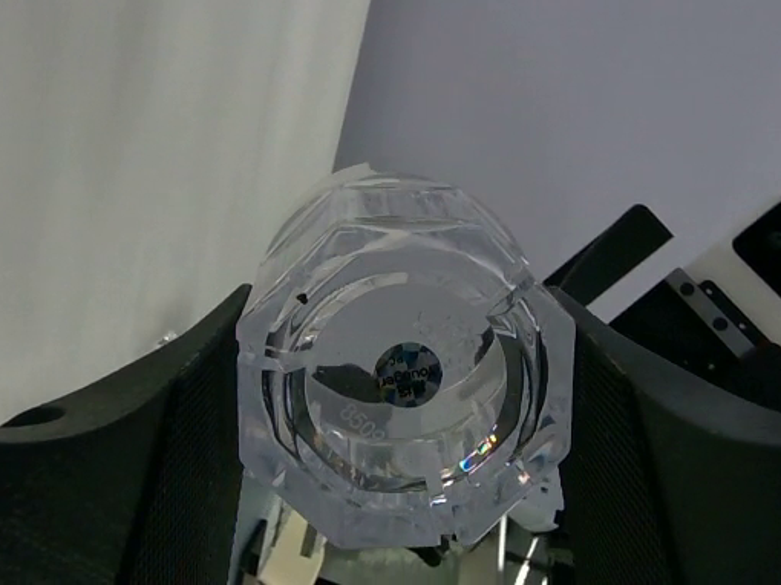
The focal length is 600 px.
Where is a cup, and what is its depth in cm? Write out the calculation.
Pixel: (397, 377)
Endpoints: (405, 176), (405, 545)
Span in the image = 545 − 176 = 369 px
Physical span ≈ 7.1 cm
Depth = focal length × physical span / span in the image = 600 × 7.1 / 369 = 11.5 cm
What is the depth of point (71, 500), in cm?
5.3
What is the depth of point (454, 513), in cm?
11.1
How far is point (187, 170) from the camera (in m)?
0.378
